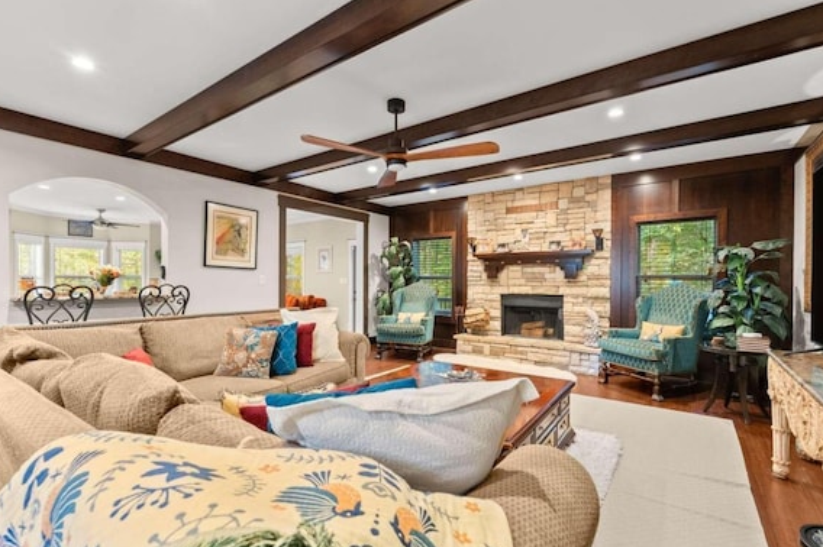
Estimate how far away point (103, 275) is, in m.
4.523
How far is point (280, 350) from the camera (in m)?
2.963
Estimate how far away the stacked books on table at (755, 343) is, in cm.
335.0
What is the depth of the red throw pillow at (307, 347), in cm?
316.2
